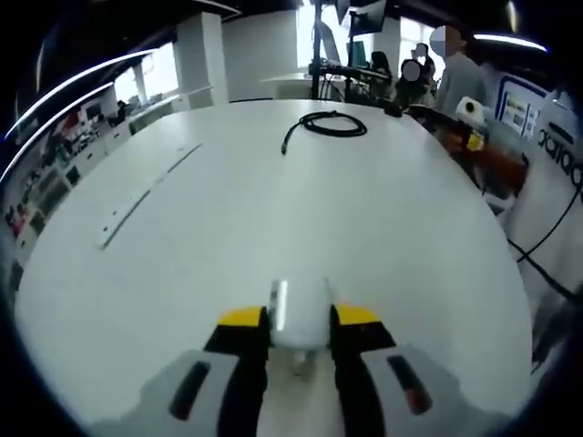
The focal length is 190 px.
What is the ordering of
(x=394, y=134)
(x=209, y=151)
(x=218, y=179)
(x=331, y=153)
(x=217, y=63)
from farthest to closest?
(x=217, y=63) → (x=394, y=134) → (x=209, y=151) → (x=331, y=153) → (x=218, y=179)

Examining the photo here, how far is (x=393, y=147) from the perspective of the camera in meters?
0.323

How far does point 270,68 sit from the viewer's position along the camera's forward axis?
355.6cm

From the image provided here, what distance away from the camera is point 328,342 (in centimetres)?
8.0

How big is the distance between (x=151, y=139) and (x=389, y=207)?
2.311 ft

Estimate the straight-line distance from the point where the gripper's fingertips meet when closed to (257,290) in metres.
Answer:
0.032

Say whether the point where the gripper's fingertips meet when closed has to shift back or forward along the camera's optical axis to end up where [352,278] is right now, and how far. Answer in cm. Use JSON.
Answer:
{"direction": "forward", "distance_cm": 2.1}

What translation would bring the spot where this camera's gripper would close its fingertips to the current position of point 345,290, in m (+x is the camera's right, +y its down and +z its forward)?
(0.042, 0.007, 0.013)

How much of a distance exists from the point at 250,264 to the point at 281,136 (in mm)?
285

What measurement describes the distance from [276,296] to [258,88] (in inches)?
201.77

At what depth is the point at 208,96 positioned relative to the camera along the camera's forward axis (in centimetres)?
307.3

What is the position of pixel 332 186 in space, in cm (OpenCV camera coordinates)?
(4.6, -3.8, 23.2)

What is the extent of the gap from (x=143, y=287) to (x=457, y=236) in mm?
346

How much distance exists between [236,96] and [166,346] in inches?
212.80

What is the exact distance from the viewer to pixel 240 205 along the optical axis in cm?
21.2

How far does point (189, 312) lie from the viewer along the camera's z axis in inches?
4.85

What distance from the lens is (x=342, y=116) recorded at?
17.25 inches

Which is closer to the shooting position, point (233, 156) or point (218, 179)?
point (218, 179)

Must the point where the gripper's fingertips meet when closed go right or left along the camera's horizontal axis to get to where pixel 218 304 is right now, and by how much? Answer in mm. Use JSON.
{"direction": "left", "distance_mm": 58}

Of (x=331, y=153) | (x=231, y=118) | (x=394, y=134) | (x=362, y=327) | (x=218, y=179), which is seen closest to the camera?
(x=362, y=327)

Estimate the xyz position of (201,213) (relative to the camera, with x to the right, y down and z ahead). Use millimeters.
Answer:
(-109, -4, 205)

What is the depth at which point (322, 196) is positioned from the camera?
219 mm

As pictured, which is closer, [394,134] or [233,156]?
[233,156]

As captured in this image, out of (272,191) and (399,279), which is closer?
(399,279)

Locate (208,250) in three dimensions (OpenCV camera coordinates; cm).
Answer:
(-8.3, 3.2, 16.8)

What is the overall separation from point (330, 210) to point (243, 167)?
0.149m

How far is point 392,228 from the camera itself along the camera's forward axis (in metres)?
0.180
